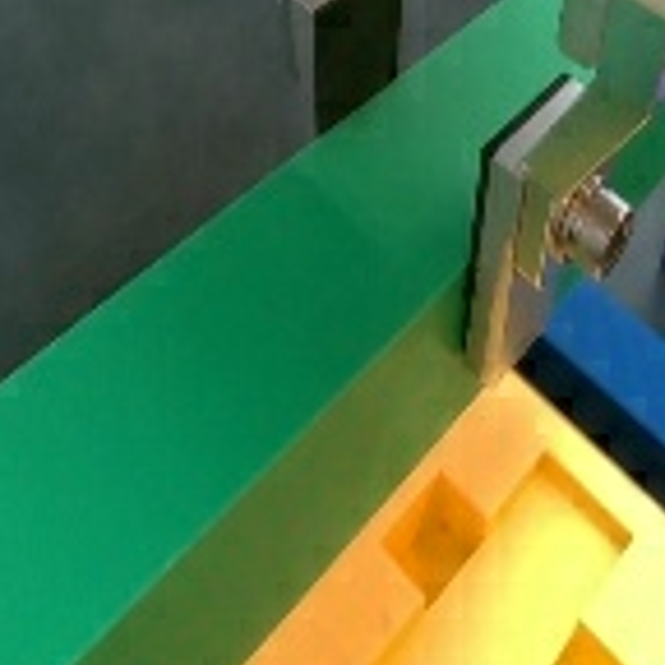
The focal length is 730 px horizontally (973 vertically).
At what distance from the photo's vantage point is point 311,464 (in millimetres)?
110

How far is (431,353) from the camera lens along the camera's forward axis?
0.408ft

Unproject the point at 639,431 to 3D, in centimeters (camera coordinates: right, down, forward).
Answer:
(12.9, 3.1, 29.4)

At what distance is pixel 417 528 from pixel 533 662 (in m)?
0.059

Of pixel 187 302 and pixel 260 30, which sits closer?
pixel 187 302

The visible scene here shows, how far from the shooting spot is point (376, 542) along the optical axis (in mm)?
251

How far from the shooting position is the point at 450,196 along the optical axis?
5.13 inches

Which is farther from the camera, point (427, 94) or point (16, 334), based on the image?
point (16, 334)

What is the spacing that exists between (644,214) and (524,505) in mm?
206

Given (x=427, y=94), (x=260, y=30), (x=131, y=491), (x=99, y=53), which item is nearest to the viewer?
(x=131, y=491)

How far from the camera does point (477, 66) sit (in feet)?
0.499

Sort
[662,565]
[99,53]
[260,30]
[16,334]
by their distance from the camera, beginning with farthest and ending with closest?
[260,30] → [99,53] → [16,334] → [662,565]

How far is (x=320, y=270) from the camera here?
12.0 centimetres

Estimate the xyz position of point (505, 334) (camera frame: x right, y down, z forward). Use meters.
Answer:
(0.030, 0.000, 0.122)

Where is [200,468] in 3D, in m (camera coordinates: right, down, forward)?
(-0.018, 0.014, 0.102)

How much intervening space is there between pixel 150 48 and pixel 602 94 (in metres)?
0.271

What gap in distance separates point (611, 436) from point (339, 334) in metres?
0.232

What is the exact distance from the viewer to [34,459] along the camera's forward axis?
0.103m

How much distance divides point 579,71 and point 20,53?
246 millimetres

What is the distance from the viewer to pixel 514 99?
147 mm

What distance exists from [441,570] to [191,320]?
17.9cm

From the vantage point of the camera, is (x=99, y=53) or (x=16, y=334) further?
(x=99, y=53)

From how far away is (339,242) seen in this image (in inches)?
4.88
